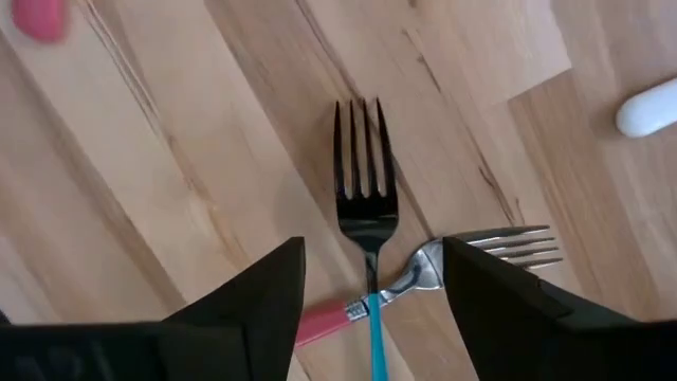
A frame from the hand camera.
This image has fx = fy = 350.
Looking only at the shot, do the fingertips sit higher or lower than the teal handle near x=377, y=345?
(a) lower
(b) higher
(b)

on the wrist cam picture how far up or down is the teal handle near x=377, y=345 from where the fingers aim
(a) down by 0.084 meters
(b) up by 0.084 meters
(a)

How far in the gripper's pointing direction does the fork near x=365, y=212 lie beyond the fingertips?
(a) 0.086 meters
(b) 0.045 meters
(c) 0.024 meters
(b)

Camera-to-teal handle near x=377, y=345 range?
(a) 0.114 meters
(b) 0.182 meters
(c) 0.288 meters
(b)

